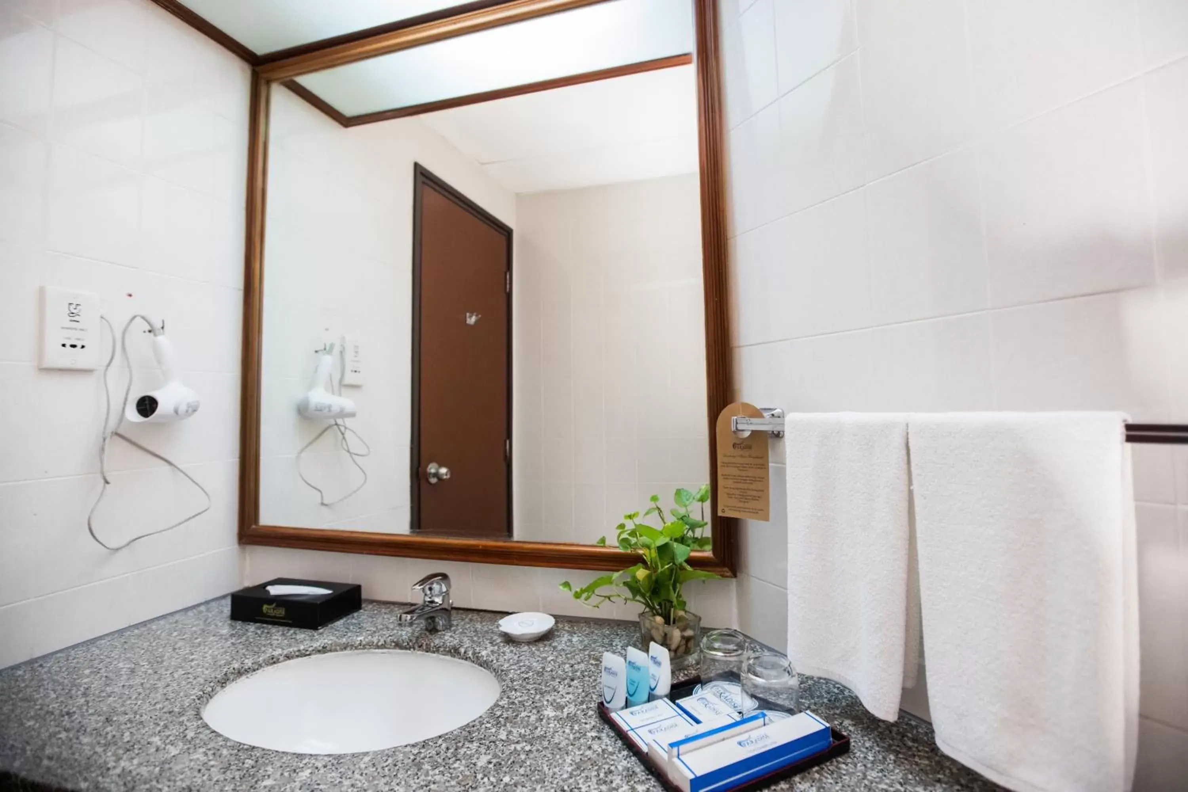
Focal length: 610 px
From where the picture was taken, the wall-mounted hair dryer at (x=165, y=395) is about 111.2 centimeters away.
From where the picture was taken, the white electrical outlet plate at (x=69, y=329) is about 101.2 centimeters away.
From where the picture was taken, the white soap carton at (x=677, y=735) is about 71.4 centimeters away.
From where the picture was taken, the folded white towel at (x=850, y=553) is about 74.3 centimeters away.
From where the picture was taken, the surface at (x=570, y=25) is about 114.5 centimeters away.
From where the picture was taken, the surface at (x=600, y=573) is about 107.1 centimeters away.
